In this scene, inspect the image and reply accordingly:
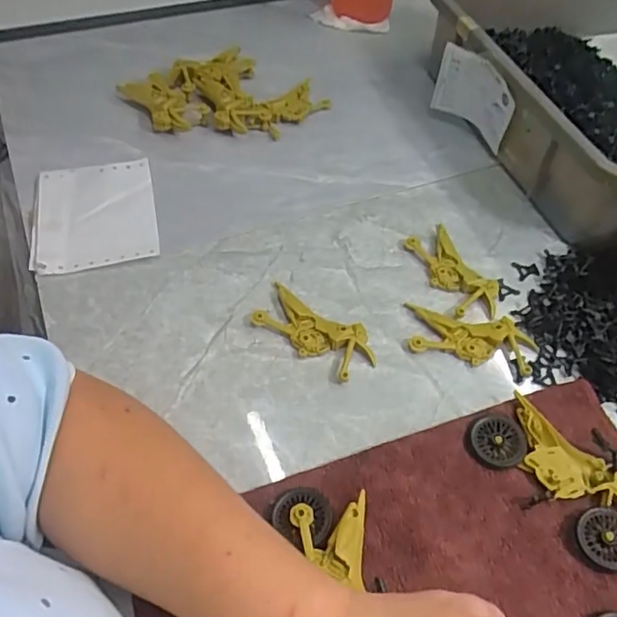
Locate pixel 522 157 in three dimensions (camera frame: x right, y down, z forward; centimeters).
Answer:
(20.8, -14.6, 56.3)

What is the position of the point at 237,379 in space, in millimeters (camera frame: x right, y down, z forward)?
(-53, 53, 434)

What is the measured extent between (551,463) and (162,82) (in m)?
0.558

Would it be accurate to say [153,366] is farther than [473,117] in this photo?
No

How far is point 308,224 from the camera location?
0.544 m

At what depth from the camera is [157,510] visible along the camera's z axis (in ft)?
0.948

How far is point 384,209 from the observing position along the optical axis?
0.557 m

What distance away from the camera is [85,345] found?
1.490 feet

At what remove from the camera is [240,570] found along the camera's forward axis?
0.275m

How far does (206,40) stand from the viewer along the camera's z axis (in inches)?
30.78

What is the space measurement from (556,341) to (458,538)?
187 mm

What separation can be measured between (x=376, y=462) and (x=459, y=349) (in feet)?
0.392

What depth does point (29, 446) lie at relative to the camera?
0.978 feet

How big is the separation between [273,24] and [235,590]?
716 mm

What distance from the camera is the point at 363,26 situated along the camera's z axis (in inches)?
30.67

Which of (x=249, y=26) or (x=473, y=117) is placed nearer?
(x=473, y=117)

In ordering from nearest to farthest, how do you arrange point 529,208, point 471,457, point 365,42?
point 471,457 < point 529,208 < point 365,42

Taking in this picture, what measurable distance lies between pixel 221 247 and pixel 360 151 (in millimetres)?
192

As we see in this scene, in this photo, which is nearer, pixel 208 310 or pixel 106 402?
pixel 106 402

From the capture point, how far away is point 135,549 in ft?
0.979

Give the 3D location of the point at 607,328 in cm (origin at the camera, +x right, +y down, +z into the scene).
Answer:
(24.0, 1.6, 46.6)

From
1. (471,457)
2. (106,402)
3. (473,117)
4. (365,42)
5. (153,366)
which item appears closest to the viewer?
(106,402)

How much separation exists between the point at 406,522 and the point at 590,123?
485 millimetres
